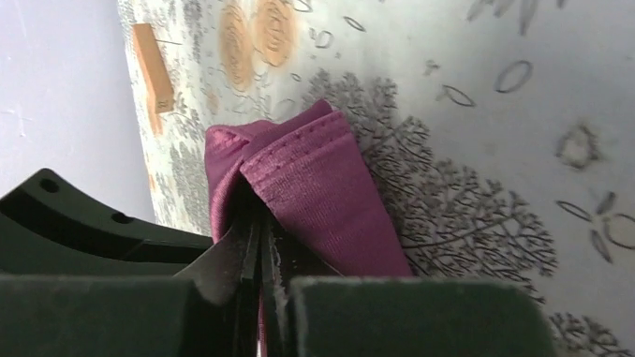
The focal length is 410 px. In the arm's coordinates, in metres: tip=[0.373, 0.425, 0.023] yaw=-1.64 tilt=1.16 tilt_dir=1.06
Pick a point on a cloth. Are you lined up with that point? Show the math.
Cloth: at (297, 158)
Where the gripper would land if lowered vertically: (303, 196)
Gap right in the picture: about 0.032 m
Gap up in the picture: about 0.036 m
Picture right, in the arm's axes = (cos(yaw), sin(yaw)) = (cos(-1.64), sin(-1.64)) = (-0.069, -0.998)
Picture up, in the arm's axes = (-sin(yaw), cos(yaw)) = (0.998, -0.069)
Move = gap right * picture right + gap up * picture up = 0.032 * (-0.069, -0.998) + 0.036 * (0.998, -0.069) = (0.034, -0.034) m
New position = tip + move = (0.373, 0.425) + (0.034, -0.034) = (0.407, 0.391) m
Distance to move = sqrt(0.034^2 + (-0.034)^2) = 0.048 m
Lined up (within 0.02 m)? 0.048 >= 0.02, so no
